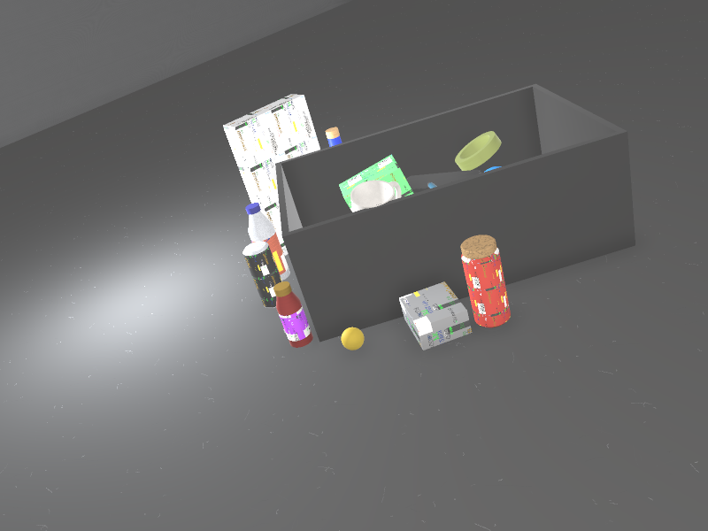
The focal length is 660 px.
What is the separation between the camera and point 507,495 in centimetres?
79.8

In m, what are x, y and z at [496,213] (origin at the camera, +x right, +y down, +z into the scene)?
(0.243, -0.089, 1.126)

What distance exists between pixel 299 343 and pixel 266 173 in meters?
0.452

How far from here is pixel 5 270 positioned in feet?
6.470

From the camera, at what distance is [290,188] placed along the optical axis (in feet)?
4.803

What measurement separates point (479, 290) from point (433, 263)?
0.403ft

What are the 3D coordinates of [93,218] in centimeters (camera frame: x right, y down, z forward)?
(-86.8, -15.8, 218.8)

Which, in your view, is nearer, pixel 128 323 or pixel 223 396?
pixel 223 396

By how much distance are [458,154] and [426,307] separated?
454 mm

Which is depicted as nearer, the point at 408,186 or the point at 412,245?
the point at 412,245

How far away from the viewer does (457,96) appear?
2.295 m

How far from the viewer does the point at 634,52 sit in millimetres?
2188

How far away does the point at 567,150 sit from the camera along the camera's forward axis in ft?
3.582

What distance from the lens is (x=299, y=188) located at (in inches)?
57.71

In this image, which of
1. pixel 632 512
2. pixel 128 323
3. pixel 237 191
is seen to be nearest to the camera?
pixel 632 512

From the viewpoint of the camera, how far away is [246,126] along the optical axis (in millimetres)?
1407

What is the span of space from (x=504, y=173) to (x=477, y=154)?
0.261 meters
